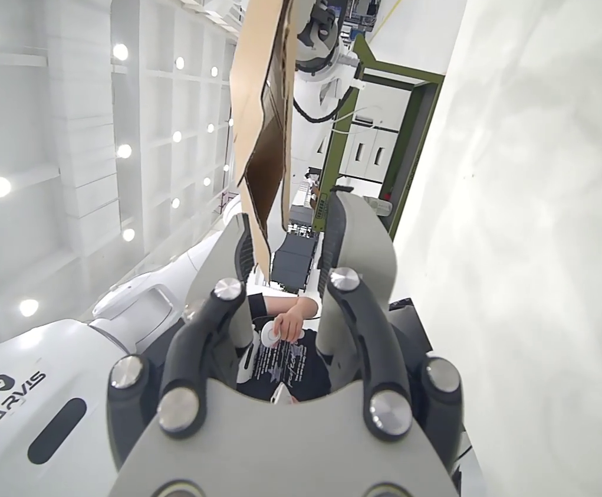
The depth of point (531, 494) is 23.9 cm.
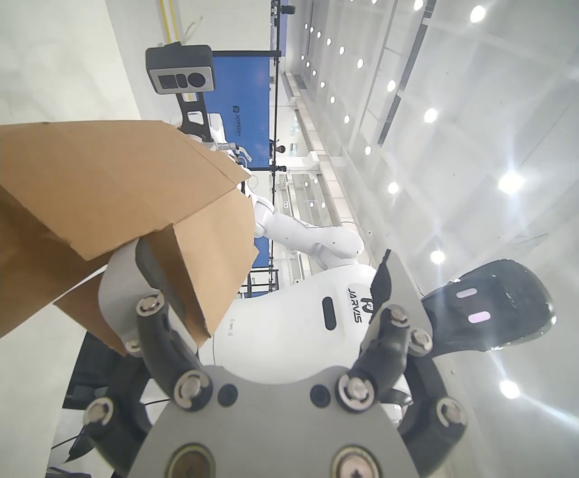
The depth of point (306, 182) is 765.0 cm.
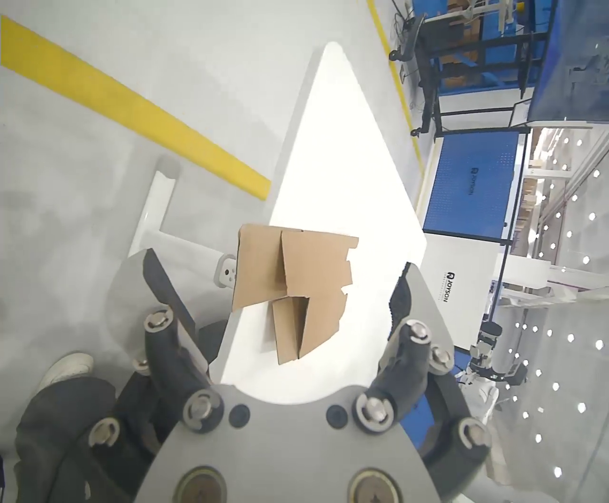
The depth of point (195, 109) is 71.3 cm.
